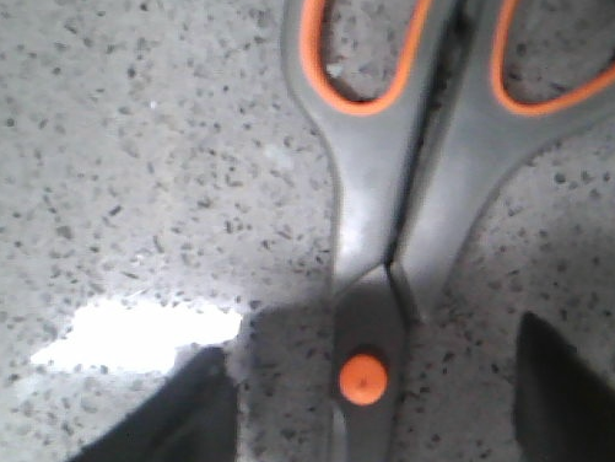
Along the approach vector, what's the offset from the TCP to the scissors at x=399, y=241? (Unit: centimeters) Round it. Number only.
2
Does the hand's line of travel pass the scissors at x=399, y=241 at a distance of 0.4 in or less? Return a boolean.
false
